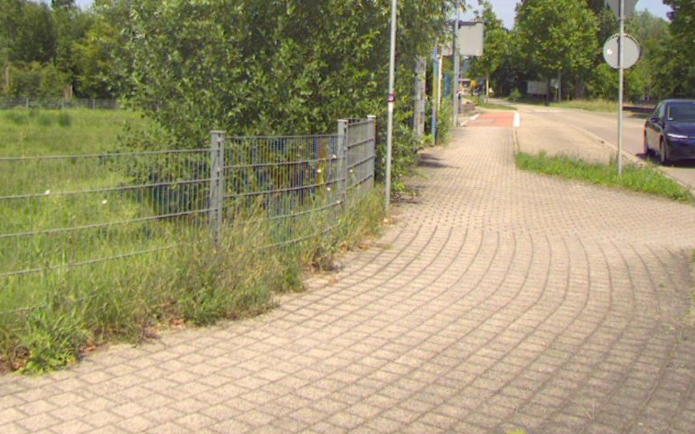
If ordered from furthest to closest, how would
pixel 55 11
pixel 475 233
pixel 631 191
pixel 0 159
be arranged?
pixel 55 11, pixel 0 159, pixel 631 191, pixel 475 233

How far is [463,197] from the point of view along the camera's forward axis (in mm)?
12063

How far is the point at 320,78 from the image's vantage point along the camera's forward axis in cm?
1090

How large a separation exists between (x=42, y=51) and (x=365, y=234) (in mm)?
71228

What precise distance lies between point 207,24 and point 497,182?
5.48 meters

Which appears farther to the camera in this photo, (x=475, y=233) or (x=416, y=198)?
(x=416, y=198)

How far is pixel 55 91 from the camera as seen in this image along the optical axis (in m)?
64.9

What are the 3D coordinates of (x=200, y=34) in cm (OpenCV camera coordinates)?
(-197, -232, 1153)

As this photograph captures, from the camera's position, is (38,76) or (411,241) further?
(38,76)

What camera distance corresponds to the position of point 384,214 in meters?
9.94

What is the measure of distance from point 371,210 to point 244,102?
3036 millimetres

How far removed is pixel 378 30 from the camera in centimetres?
1314

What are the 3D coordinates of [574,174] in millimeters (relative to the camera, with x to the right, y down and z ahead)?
(3943, -737, 16146)

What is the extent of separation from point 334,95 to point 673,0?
1852 inches

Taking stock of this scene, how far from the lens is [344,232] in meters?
7.22

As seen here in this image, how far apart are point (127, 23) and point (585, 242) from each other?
8536 millimetres

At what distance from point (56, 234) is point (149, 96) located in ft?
6.96

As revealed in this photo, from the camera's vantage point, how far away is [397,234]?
29.2ft

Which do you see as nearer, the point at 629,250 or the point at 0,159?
the point at 629,250

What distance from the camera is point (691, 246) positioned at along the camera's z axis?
358 inches

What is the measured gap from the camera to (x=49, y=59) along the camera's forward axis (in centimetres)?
6474

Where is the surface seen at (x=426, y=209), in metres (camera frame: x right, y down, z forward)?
(0.92, -0.10, 10.81)

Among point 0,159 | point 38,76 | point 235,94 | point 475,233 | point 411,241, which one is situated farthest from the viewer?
point 38,76
